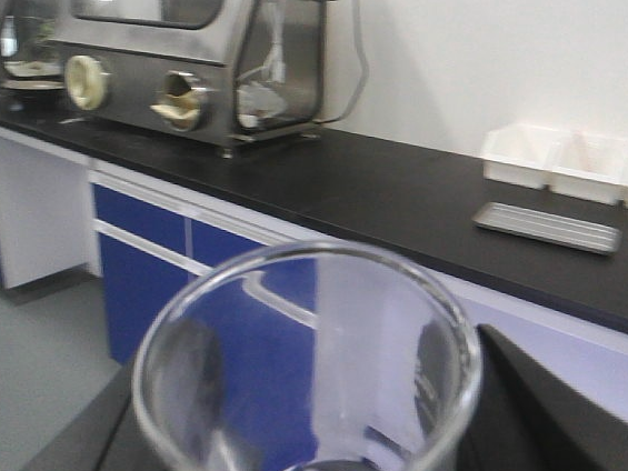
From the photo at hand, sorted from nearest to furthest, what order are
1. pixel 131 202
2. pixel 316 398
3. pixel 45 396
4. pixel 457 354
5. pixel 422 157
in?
pixel 457 354 → pixel 316 398 → pixel 131 202 → pixel 422 157 → pixel 45 396

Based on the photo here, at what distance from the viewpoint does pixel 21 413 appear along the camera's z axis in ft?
5.252

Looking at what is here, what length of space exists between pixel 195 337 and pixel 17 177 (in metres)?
2.170

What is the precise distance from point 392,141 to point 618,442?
169.7 centimetres

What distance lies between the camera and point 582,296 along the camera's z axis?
791mm

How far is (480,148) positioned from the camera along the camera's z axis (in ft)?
5.142

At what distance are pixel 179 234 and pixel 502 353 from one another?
128.6cm

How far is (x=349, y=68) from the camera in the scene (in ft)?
5.741

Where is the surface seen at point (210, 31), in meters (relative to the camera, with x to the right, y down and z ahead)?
(-0.246, -0.488, 1.301)

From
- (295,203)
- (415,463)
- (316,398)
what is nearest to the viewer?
(415,463)

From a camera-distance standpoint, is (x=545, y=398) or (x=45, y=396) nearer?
(x=545, y=398)

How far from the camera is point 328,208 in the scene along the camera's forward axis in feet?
3.589

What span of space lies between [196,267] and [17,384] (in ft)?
2.735

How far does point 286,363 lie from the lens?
0.122 m

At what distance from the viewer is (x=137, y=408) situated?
0.089 m

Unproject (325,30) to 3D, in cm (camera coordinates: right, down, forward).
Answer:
(3.3, -60.4, 159.6)

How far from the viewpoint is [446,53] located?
5.082ft

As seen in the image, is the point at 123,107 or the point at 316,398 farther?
the point at 123,107

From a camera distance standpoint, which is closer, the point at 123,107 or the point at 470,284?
the point at 470,284

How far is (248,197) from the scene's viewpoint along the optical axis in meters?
1.135

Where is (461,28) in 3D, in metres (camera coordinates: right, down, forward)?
(0.409, -0.575, 1.501)

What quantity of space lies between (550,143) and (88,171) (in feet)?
4.053

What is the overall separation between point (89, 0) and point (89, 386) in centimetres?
116.3
